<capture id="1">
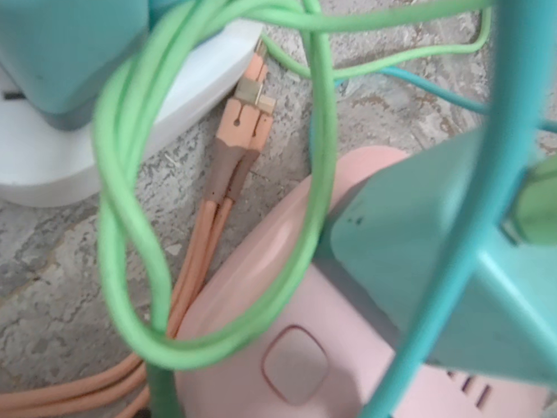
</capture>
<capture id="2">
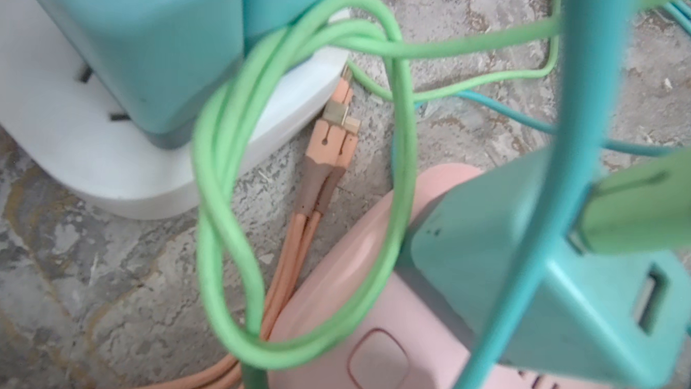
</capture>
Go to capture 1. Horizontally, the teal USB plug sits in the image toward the right.
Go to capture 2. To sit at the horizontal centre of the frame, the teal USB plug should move left.
